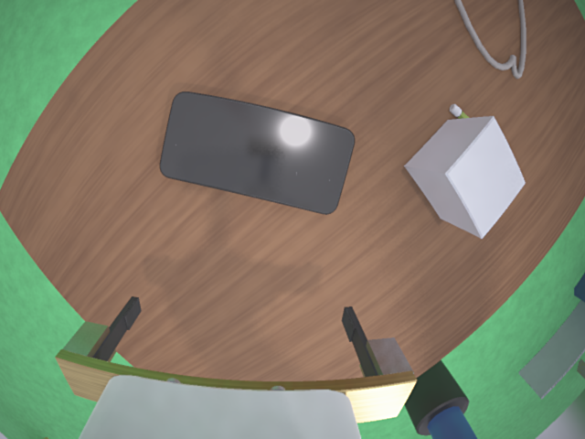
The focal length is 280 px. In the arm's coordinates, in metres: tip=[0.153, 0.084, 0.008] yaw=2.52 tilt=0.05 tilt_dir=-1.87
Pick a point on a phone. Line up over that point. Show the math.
Phone: pixel (256, 152)
Going straight down, the gripper lands at: (250, 249)
Error right in the picture ~ 0.003 m
Error up in the picture ~ 0.080 m
Picture right, in the arm's axes = (cos(yaw), sin(yaw)) = (cos(2.52), sin(2.52)) = (-0.813, 0.582)
Picture up, in the arm's axes = (-sin(yaw), cos(yaw)) = (-0.582, -0.813)
Move = error right * picture right + error up * picture up = 0.003 * (-0.813, 0.582) + 0.080 * (-0.582, -0.813) = (-0.049, -0.063) m
Target = tip + move = (0.153, 0.084) + (-0.049, -0.063) = (0.104, 0.021) m
Length of the move = sqrt((-0.049)**2 + (-0.063)**2) = 0.080 m
Lined up to begin with (within 0.02 m)? 0.080 >= 0.02, so no
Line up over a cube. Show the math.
Cube: pixel (468, 173)
Going straight down, the gripper lands at: (250, 249)
Error right in the picture ~ 0.145 m
Error up in the picture ~ 0.079 m
Picture right, in the arm's axes = (cos(yaw), sin(yaw)) = (cos(2.52), sin(2.52)) = (-0.813, 0.582)
Picture up, in the arm's axes = (-sin(yaw), cos(yaw)) = (-0.582, -0.813)
Move = error right * picture right + error up * picture up = 0.145 * (-0.813, 0.582) + 0.079 * (-0.582, -0.813) = (-0.164, 0.020) m
Target = tip + move = (0.153, 0.084) + (-0.164, 0.020) = (-0.011, 0.104) m
Length of the move = sqrt((-0.164)**2 + 0.020**2) = 0.165 m
Lined up to begin with (within 0.02 m)? 0.165 >= 0.02, so no
